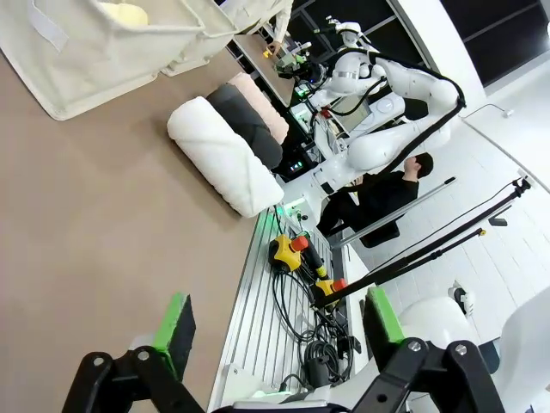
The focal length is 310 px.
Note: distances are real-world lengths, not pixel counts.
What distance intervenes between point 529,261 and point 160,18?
2416 millimetres

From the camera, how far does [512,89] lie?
302.7 centimetres

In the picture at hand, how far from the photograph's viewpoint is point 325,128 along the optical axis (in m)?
2.553

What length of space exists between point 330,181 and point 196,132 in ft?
2.103

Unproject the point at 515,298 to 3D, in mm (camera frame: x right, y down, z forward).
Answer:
(1580, 575, 1555)

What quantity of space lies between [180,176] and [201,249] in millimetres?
115

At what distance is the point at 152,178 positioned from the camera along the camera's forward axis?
15.27 inches

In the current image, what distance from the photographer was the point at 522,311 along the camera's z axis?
27.2 cm

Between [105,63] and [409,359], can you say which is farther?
[105,63]

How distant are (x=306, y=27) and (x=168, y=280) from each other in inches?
164.22

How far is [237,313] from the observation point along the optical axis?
0.610 meters

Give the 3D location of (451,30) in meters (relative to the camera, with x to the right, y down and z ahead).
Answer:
(2.288, -2.335, 3.087)

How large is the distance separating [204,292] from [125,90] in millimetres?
319

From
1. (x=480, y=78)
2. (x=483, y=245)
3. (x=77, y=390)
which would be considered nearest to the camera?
(x=77, y=390)

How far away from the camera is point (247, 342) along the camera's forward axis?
585mm

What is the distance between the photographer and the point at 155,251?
0.332 metres

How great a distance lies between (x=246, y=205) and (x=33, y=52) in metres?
0.375

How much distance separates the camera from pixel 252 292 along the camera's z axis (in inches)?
27.25

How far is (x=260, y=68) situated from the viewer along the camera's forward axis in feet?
6.453

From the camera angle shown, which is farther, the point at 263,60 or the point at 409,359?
the point at 263,60

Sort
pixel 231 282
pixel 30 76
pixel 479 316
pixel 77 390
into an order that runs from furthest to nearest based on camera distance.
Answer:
1. pixel 479 316
2. pixel 231 282
3. pixel 30 76
4. pixel 77 390

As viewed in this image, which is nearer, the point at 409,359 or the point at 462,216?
the point at 409,359

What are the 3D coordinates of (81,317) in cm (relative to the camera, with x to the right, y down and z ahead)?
(-16.5, 9.1, 21.9)
